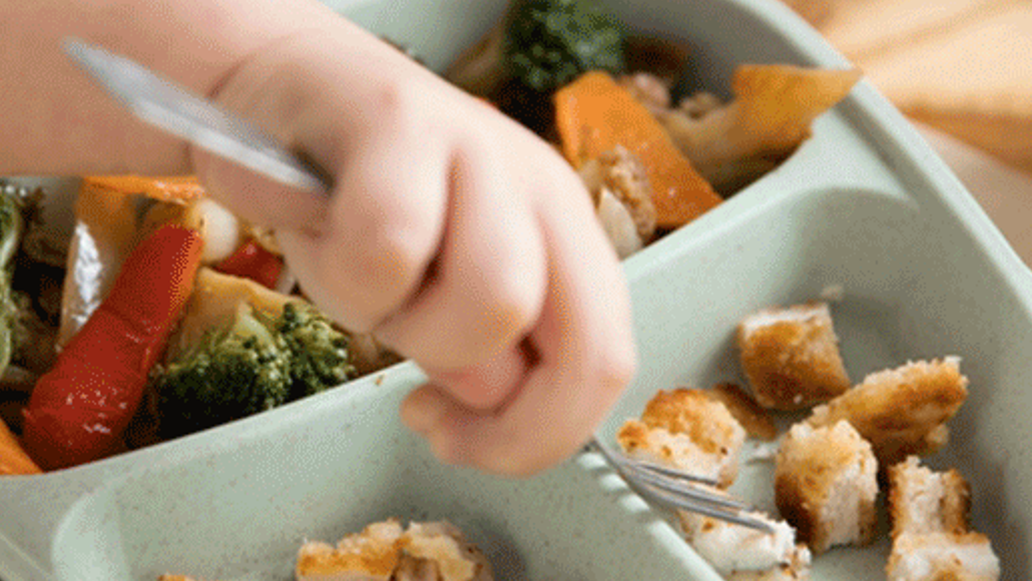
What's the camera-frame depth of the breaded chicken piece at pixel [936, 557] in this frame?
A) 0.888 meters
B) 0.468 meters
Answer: B) 0.468 meters
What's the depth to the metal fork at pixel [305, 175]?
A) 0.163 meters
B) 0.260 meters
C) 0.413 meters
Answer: C) 0.413 meters
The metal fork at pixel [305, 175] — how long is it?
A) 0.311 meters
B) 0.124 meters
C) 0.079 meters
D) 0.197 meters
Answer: B) 0.124 meters
